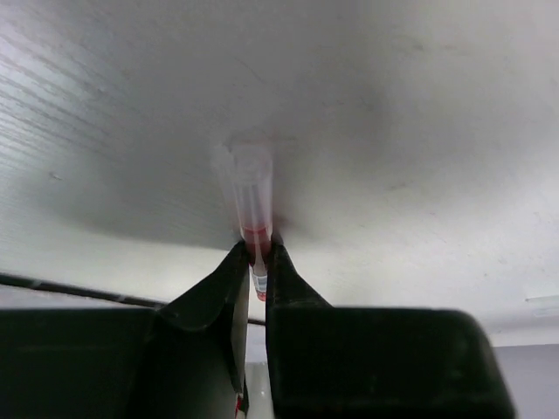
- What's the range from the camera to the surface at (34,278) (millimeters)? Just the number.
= 185
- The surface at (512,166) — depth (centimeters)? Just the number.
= 9.6
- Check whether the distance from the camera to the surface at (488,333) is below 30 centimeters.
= No.
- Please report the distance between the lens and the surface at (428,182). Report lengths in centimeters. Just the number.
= 10.3
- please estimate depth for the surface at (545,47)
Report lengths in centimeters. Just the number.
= 6.2
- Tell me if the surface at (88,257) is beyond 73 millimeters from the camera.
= Yes.
